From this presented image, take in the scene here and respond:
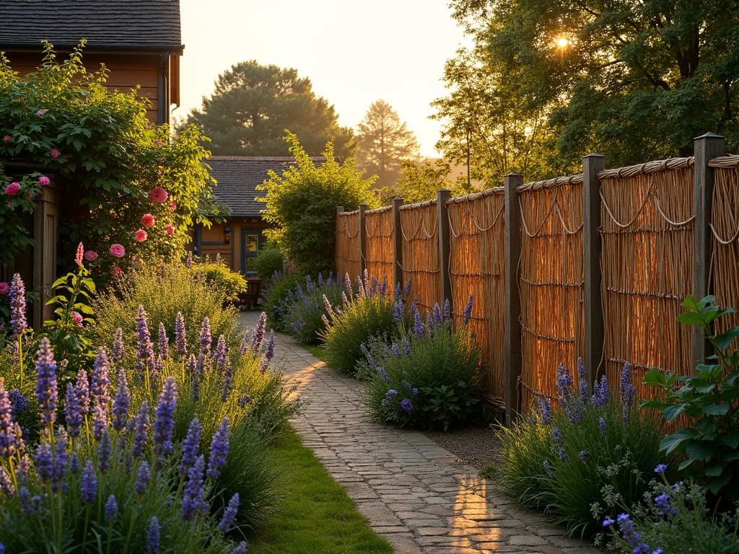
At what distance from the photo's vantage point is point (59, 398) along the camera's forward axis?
523 centimetres

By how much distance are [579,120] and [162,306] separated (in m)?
17.1

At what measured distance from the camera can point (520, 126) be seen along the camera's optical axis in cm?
3919

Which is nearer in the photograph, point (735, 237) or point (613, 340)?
point (735, 237)

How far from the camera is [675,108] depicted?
19.2 meters

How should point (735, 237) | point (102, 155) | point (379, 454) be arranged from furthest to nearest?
point (102, 155) > point (379, 454) > point (735, 237)

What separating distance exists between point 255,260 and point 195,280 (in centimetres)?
1419

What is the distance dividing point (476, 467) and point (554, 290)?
1461 millimetres

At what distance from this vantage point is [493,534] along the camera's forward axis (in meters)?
4.46

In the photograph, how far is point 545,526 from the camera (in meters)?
4.63

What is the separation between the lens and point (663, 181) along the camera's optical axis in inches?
186

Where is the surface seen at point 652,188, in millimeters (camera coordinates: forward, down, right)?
(4820, -521, 1669)

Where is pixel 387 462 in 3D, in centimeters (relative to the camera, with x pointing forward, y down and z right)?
(614, 139, 13)

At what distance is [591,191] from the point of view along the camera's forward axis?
5512 mm

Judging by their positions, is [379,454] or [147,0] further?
[147,0]

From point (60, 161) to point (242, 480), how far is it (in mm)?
5715

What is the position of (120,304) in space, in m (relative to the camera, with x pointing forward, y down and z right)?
(8.59, 0.29, -2.61)

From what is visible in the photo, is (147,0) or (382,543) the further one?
(147,0)

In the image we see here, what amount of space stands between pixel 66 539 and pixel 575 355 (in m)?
3.89

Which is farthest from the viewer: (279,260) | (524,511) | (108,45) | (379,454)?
(279,260)

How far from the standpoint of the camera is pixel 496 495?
5.26 meters

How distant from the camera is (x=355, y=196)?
1694 centimetres

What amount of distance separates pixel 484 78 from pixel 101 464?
3714 centimetres
